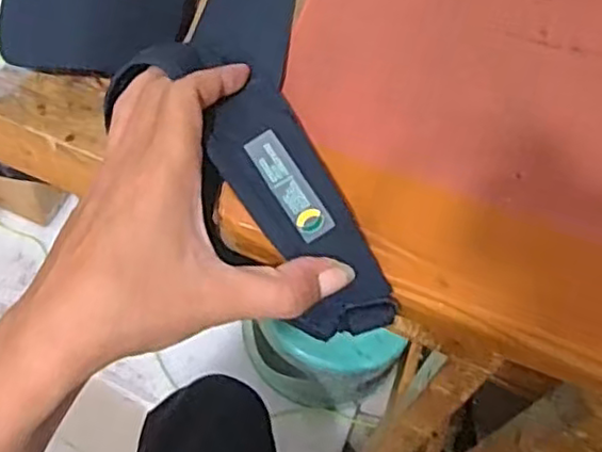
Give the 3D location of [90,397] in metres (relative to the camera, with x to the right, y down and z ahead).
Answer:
(-0.335, 0.271, 1.103)

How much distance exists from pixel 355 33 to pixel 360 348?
0.692 metres

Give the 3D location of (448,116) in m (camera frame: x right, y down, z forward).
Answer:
(0.074, -0.057, 0.372)

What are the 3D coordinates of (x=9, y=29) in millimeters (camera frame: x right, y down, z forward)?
(-242, -162, 538)

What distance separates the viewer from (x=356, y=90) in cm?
37.4

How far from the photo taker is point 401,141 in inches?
14.25

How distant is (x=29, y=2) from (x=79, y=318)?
345 mm

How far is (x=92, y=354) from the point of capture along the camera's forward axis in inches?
12.26

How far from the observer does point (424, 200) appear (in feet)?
1.144

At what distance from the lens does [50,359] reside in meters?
0.305

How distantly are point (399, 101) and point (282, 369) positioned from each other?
0.763 m

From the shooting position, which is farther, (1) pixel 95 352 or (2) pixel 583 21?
(2) pixel 583 21

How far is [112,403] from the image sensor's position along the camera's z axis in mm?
1118

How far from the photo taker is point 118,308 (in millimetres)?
310

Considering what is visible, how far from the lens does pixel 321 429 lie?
113.2 cm

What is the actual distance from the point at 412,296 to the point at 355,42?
14.4cm

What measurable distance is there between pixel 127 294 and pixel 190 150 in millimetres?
75

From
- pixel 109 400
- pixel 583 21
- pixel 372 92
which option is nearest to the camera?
pixel 372 92

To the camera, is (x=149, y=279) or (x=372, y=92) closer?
(x=149, y=279)

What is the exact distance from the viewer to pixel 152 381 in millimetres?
1136

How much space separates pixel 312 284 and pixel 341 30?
0.495 ft

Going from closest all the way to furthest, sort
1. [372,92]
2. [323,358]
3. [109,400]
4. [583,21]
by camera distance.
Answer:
1. [372,92]
2. [583,21]
3. [323,358]
4. [109,400]

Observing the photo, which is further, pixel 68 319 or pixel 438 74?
pixel 438 74
